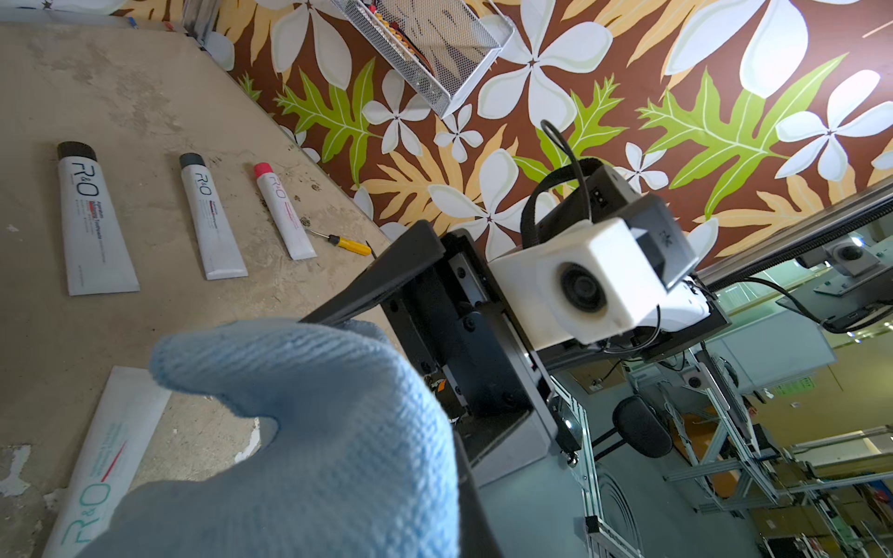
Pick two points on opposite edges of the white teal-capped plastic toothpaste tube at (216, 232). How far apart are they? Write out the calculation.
True span ≈ 16.9 cm
Edges: (197, 154), (227, 277)
Span in the image = √((227 − 197)² + (277 − 154)²) = 127 px
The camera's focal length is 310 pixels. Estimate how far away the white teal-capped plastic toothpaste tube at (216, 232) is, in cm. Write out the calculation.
Depth = focal length × true span / span in the image = 310 × 16.9 / 127 = 41.3 cm
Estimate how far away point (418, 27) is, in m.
0.547
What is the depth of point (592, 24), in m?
0.480
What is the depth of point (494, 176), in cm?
64.2
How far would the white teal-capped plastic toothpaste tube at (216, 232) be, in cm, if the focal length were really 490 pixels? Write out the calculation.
Depth = focal length × true span / span in the image = 490 × 16.9 / 127 = 65.2 cm
